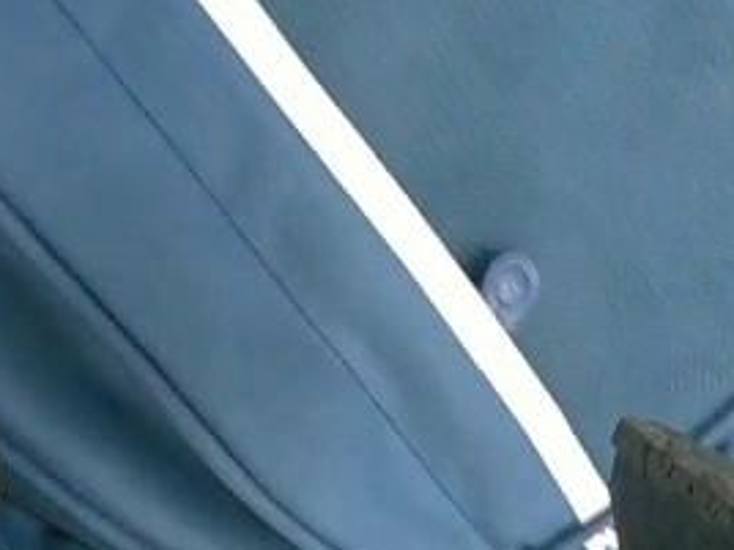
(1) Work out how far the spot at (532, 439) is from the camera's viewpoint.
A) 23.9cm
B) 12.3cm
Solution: A
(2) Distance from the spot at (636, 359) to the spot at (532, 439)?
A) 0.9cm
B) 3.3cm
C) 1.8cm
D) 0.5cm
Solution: B
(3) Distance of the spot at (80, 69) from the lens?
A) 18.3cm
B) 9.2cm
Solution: A
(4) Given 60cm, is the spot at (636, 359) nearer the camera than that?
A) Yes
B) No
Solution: A
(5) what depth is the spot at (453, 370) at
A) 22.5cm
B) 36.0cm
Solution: A
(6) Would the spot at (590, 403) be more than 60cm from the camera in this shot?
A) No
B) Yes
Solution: A
